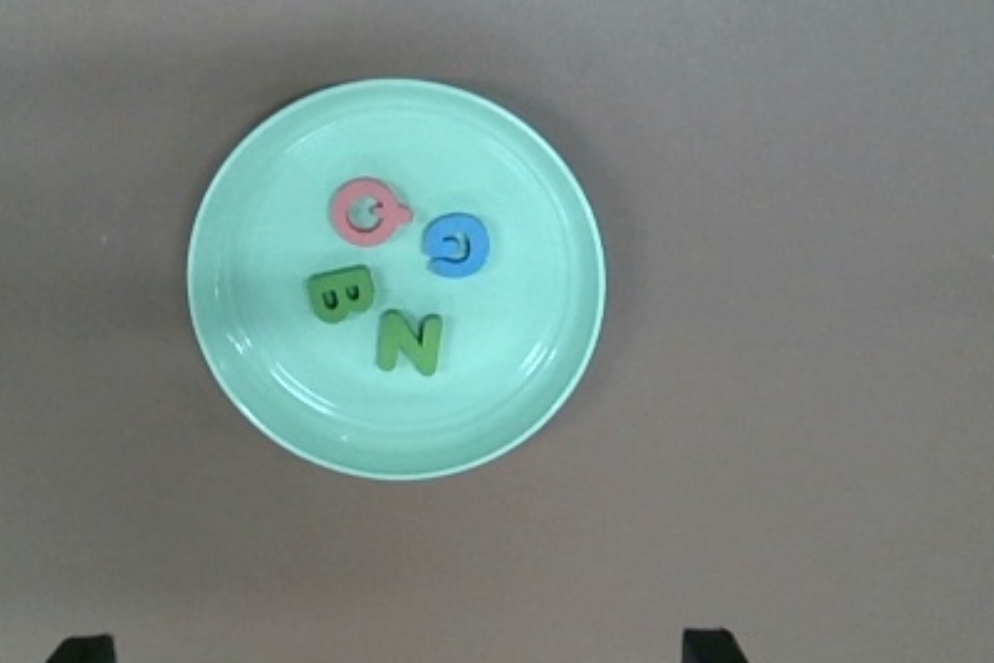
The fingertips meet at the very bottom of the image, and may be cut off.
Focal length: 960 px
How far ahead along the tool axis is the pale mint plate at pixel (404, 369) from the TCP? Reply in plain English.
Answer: Still 32.6 cm.
